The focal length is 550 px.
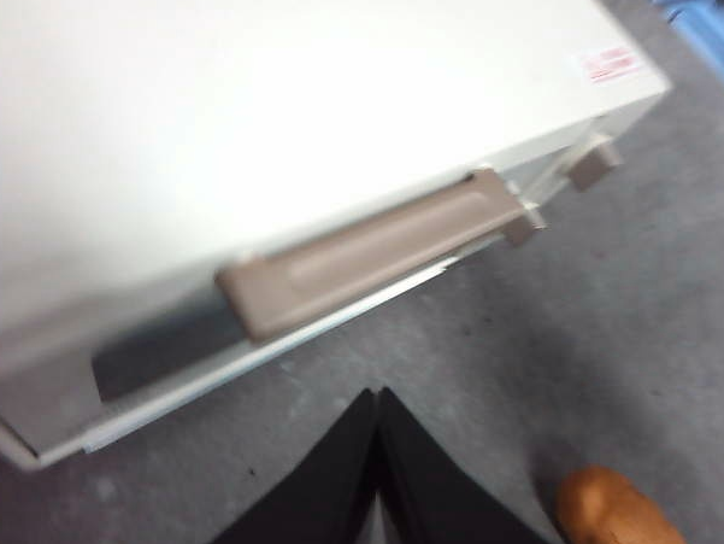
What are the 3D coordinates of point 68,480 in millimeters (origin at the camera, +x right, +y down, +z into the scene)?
(-162, 115, 309)

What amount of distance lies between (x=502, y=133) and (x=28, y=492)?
307 millimetres

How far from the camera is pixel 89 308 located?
0.161 metres

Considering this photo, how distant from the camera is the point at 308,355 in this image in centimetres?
38.8

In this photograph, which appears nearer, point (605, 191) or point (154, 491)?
point (154, 491)

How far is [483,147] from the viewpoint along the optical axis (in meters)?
0.232

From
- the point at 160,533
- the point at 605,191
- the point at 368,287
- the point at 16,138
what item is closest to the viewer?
the point at 16,138

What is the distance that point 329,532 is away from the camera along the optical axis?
7.5cm

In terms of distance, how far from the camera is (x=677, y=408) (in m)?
0.481

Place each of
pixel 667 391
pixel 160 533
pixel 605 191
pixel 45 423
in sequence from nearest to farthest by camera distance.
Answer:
1. pixel 45 423
2. pixel 160 533
3. pixel 667 391
4. pixel 605 191

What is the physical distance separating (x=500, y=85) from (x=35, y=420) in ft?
0.799

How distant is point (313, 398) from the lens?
374mm

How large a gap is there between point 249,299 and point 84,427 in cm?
14.0

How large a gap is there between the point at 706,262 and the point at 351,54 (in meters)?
0.533

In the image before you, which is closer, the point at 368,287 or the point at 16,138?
the point at 16,138

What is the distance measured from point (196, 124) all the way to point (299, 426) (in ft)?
0.762

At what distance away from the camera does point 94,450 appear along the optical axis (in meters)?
0.318

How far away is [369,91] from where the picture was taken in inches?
8.70

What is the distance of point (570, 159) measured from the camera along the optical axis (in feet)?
1.102

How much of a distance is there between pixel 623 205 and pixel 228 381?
46.1 centimetres

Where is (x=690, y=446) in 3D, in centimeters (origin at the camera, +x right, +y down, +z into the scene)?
(28.3, 15.1, 46.6)

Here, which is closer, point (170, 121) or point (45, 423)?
point (170, 121)

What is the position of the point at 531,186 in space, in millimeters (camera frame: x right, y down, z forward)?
(111, -56, 353)
